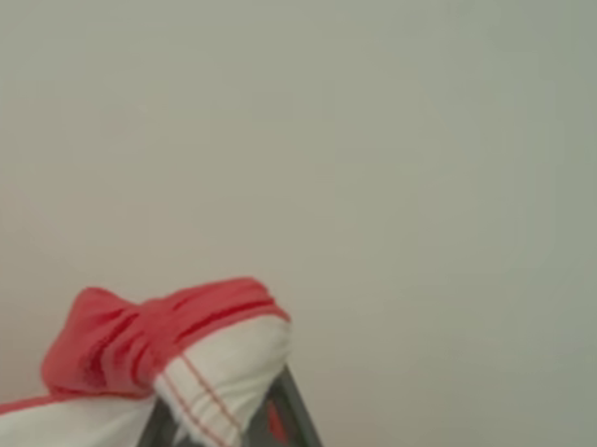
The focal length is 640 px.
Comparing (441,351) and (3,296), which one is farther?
(3,296)

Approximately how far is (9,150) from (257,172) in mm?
97

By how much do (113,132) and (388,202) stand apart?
0.101m

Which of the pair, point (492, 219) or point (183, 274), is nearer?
point (492, 219)

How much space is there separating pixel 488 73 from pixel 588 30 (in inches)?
1.12

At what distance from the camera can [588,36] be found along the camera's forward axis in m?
0.200

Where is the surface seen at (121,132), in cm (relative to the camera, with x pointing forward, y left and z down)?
(23.3, 6.3, -3.2)

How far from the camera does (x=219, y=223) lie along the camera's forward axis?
23.2 cm

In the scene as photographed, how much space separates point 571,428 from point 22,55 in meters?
0.236

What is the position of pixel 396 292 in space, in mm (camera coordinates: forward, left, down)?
(224, -34, 24)

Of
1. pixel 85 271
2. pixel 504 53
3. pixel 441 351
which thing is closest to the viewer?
pixel 504 53

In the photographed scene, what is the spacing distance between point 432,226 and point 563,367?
6.7 cm

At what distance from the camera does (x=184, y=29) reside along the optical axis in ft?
0.726

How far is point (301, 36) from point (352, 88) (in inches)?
0.89

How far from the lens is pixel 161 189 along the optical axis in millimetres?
234

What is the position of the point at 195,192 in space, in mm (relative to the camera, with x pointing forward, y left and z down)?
(231, 37, -11)

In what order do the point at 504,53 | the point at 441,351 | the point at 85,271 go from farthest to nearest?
1. the point at 85,271
2. the point at 441,351
3. the point at 504,53

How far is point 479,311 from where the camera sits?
220 mm

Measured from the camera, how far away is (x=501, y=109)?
0.208 meters

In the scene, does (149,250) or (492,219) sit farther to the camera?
(149,250)

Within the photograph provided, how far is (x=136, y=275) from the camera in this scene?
0.793 ft

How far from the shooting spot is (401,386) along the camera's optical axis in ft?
0.755

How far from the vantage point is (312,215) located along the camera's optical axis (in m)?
0.225
